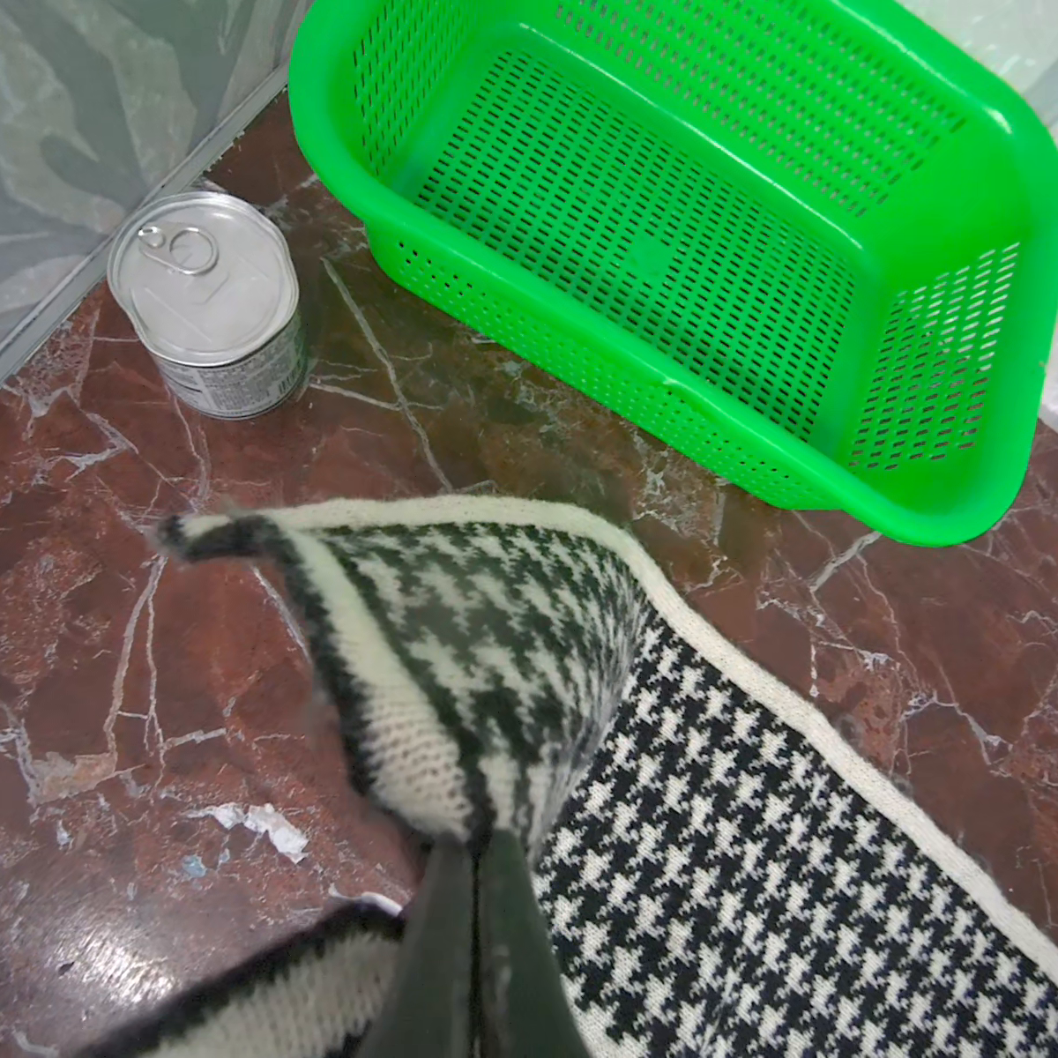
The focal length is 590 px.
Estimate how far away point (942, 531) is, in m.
0.27
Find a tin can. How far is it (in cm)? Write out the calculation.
Pixel: (202, 277)
Endpoints: (146, 345), (290, 259)
Size in pixels = √((290 − 146)² + (345 − 259)²) = 168 px
Real size ≈ 6.9 cm
Distance = focal length × real size / size in pixels = 590 × 6.9 / 168 = 24.2 cm
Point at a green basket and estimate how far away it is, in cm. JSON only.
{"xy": [742, 204], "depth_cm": 39.3}
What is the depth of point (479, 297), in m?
0.29
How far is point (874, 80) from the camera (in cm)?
33.5
